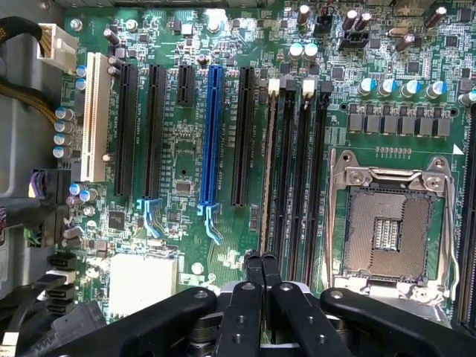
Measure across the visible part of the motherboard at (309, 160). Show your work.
Physical size ≈ 27.3 cm
Opposite edges: (59, 160), (465, 161)
Size in the image = √((465 - 59)² + (161 - 160)²) = 406 px
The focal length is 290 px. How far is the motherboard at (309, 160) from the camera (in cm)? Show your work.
Depth = focal length × physical size / size in the image = 290 × 27.3 / 406 = 19.5 cm
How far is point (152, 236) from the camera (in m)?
0.21
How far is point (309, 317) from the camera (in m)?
0.09
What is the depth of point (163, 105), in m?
0.20
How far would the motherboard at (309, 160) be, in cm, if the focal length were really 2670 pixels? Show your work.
Depth = focal length × physical size / size in the image = 2670 × 27.3 / 406 = 179.5 cm
